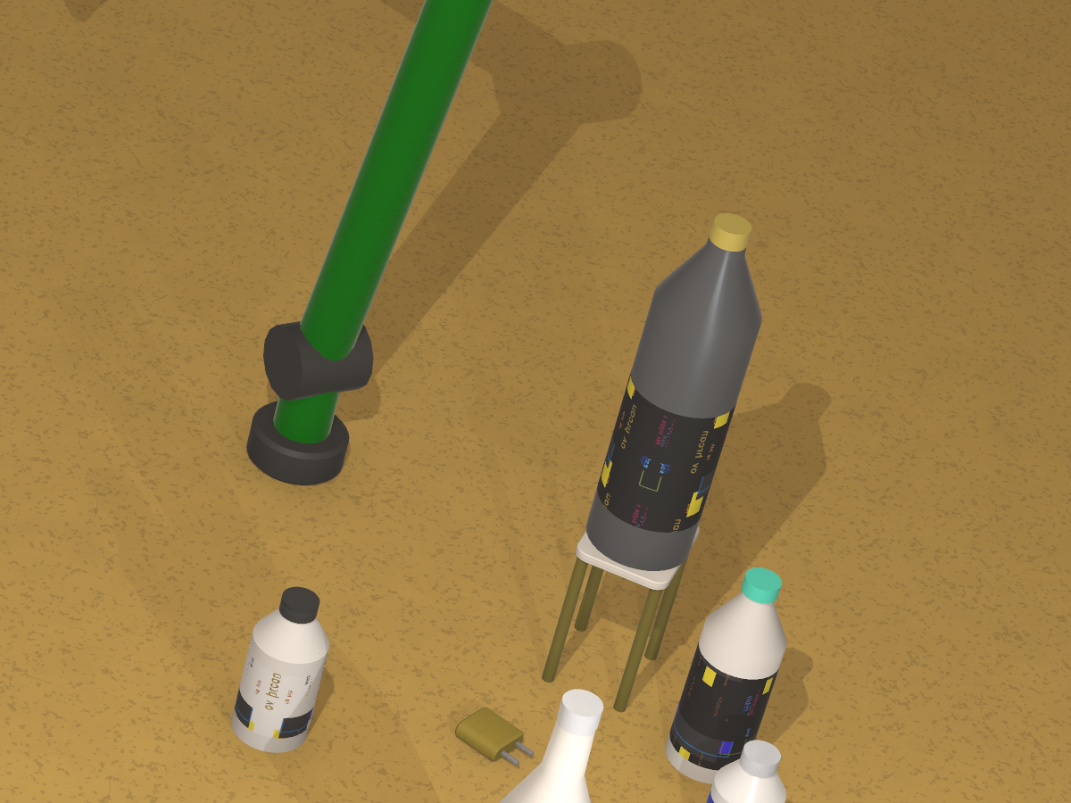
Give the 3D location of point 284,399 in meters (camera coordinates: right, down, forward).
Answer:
(-0.216, -0.002, 3.471)

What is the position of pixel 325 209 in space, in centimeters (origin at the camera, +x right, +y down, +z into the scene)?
(-20.2, -18.5, 388.9)

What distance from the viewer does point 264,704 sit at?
3185mm

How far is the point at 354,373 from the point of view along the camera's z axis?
3471 millimetres

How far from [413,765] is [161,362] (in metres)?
0.554

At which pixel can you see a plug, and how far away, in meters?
[491,735], 3.265 meters

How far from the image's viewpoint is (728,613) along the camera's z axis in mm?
3239

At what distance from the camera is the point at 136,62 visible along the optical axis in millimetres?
4032

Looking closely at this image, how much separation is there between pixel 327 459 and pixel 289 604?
0.366m

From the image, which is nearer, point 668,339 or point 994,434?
point 668,339

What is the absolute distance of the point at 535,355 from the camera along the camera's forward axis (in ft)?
12.348

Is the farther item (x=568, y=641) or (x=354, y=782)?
(x=568, y=641)

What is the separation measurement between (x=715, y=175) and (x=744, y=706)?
0.975 meters

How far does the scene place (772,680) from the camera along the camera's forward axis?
3.262 m

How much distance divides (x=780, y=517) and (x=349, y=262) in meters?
0.508

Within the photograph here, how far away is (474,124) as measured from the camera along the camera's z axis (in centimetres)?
408.4

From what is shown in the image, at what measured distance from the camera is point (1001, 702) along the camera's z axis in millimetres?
3486

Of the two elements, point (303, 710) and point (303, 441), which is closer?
point (303, 710)
